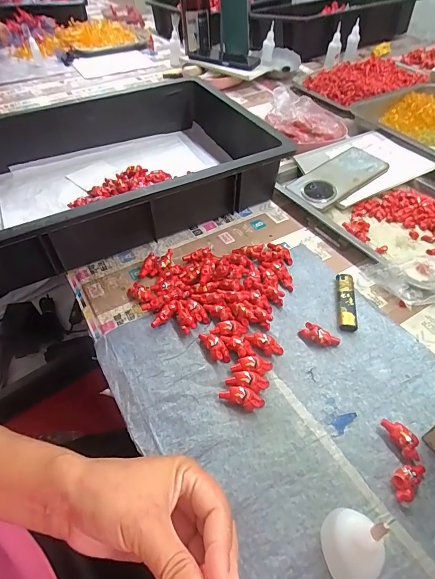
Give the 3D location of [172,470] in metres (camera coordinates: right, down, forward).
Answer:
(-0.032, 0.127, 0.250)

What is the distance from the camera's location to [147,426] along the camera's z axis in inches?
13.11

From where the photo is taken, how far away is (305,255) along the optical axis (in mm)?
483

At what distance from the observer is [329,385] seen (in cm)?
35.6

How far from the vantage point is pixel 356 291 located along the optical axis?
16.94 inches

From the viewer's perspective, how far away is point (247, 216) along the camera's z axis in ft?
1.762

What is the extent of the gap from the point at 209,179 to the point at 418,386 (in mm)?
330

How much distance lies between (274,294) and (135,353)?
0.171 metres

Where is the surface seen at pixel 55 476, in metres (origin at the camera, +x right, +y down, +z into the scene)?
(-0.110, 0.127, 0.244)

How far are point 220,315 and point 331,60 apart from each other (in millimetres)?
818

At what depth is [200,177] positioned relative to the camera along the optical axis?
1.481 ft

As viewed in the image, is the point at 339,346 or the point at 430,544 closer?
the point at 430,544

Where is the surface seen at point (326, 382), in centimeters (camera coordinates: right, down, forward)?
(10.9, 9.3, 35.9)

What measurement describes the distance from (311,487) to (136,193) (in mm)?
347

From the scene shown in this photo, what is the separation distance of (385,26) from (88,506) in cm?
129.4

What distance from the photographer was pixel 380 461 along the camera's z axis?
31.0 centimetres

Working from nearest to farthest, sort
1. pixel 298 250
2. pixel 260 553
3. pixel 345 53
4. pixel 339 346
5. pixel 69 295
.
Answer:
pixel 260 553 → pixel 339 346 → pixel 298 250 → pixel 69 295 → pixel 345 53

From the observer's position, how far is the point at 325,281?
0.448 m

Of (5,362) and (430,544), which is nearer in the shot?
(430,544)

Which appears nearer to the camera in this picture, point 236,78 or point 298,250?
point 298,250

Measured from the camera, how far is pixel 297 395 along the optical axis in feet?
1.146

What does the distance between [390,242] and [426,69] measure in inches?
25.50

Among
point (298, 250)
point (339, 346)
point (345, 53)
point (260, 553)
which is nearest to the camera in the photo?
point (260, 553)
